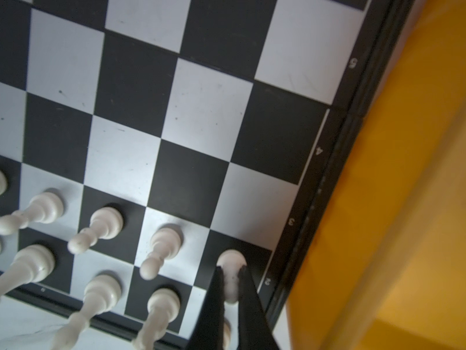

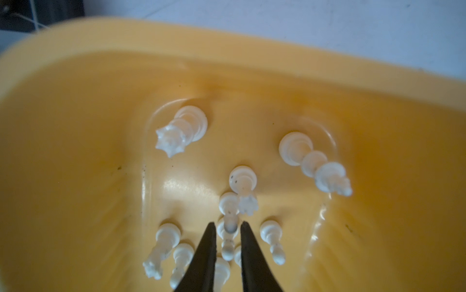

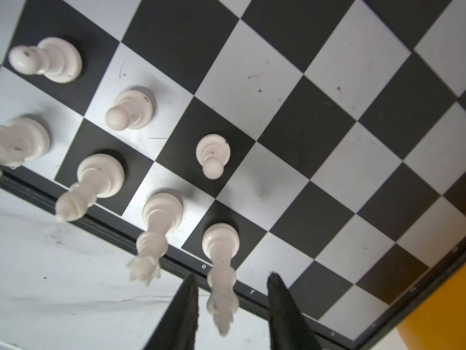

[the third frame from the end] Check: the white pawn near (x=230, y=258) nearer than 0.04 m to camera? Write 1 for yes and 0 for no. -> 0
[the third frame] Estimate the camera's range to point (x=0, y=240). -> Depth: 0.148 m.
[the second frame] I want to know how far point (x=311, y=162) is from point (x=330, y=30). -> ~0.070 m
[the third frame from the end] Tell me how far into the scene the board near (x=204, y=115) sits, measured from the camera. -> It's roughly 0.091 m from the lens.
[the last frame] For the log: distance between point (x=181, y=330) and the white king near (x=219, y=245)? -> Roughly 0.052 m in a straight line.
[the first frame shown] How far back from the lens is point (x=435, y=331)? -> Around 0.131 m.
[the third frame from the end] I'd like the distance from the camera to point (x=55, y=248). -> About 0.115 m.
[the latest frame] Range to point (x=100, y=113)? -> Depth: 0.104 m.
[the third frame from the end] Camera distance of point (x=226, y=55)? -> Maybe 0.085 m.
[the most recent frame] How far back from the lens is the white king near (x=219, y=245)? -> I'd say 0.121 m.
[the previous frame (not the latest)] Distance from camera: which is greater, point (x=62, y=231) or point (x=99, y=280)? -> My answer is point (x=99, y=280).
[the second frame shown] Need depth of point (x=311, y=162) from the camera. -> Roughly 0.076 m from the viewpoint.
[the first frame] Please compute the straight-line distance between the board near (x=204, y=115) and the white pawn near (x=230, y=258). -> I get 0.067 m.
